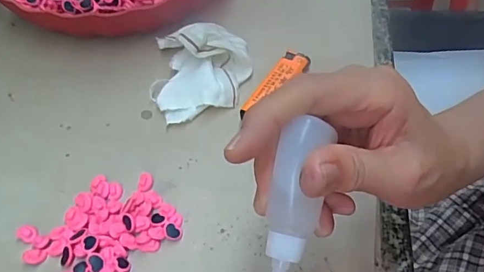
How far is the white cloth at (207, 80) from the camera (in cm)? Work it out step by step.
Edges: (157, 80), (247, 80)
Physical span ≈ 7.3 cm
Apparent span = 247 - 157 = 90 px
Focal length ≈ 430 px
Depth = focal length × physical span / apparent span = 430 × 7.3 / 90 = 34.9 cm
